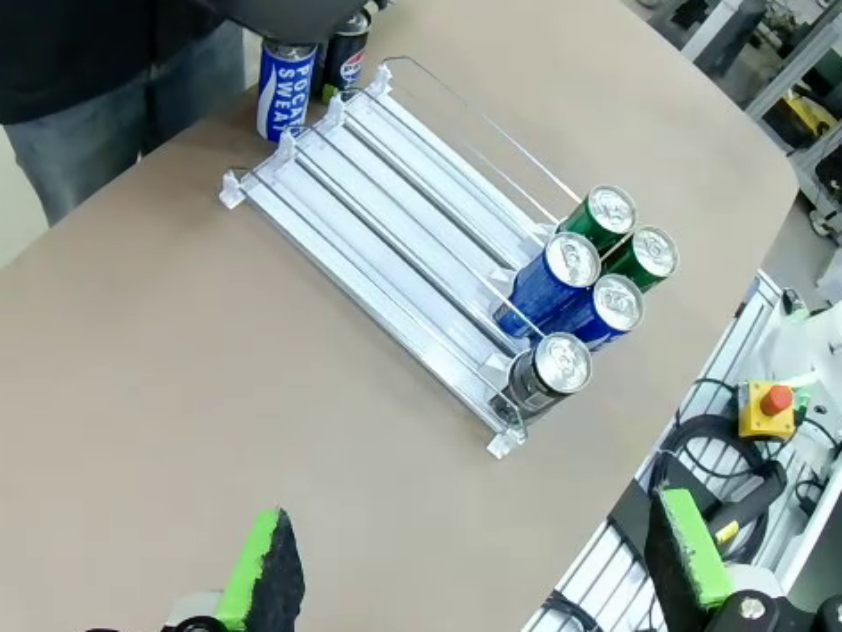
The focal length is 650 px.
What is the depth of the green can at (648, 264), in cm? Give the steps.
Physical size ≈ 4.9 cm
Edge pixels: (625, 241), (663, 279)
Apparent size = sqrt((663 - 625)^2 + (279 - 241)^2) = 54 px
Distance = focal length * physical size / apparent size = 650 * 4.9 / 54 = 59.0 cm
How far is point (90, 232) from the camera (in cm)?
57.3
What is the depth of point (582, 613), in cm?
70.4
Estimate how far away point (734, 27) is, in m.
2.05
